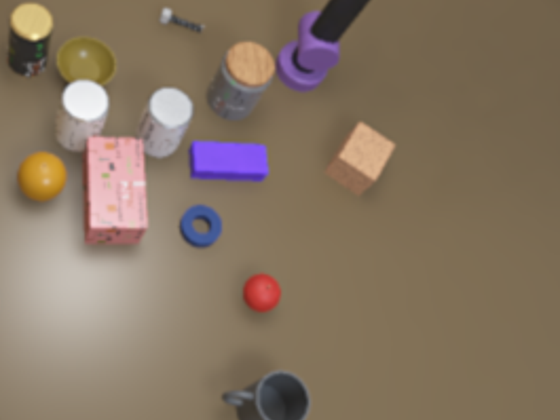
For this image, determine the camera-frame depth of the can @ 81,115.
Looks like 1.19 meters.

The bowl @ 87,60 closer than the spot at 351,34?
Yes

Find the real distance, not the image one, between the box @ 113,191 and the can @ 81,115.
Around 0.12 meters.

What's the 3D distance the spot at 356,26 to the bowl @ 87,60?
Approximately 0.54 meters.

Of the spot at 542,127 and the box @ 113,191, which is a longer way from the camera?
the spot at 542,127

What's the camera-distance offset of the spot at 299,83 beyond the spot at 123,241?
About 0.21 meters further away.

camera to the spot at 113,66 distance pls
Roughly 1.33 meters.

